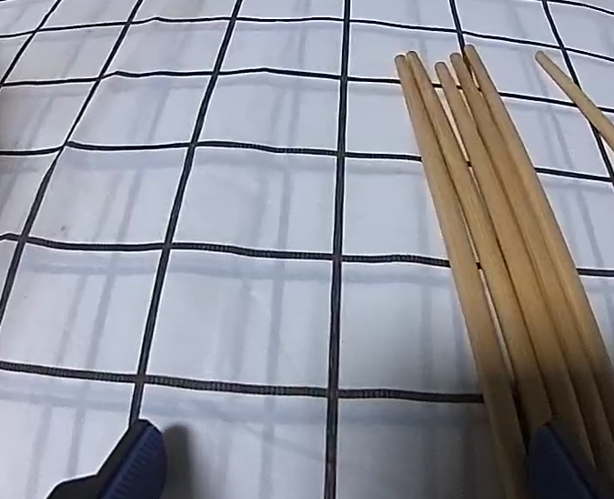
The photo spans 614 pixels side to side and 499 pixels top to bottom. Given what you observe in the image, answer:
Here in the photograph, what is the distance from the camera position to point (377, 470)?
4.66 inches

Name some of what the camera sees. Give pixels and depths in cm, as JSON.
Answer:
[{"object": "checked cloth", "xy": [204, 181], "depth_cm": 16.8}]

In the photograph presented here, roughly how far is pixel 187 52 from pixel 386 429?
0.523ft

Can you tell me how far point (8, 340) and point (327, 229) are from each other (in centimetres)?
9.6

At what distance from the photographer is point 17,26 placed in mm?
228

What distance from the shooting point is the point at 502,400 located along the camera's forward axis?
0.13 m

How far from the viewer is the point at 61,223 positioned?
6.26 inches

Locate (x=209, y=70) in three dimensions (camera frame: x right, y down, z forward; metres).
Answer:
(-0.037, -0.067, 0.200)

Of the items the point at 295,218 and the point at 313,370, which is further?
the point at 295,218

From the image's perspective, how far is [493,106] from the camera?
18.3cm

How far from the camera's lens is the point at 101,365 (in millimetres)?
133

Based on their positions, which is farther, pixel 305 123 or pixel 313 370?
pixel 305 123

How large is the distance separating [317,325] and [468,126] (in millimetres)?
89

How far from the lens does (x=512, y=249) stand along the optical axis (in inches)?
5.91

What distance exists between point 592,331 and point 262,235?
0.312 ft

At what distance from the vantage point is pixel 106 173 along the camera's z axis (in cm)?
17.1

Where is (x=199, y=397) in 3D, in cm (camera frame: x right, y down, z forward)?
(-2.6, 3.5, 12.9)

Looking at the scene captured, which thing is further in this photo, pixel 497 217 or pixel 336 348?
pixel 497 217
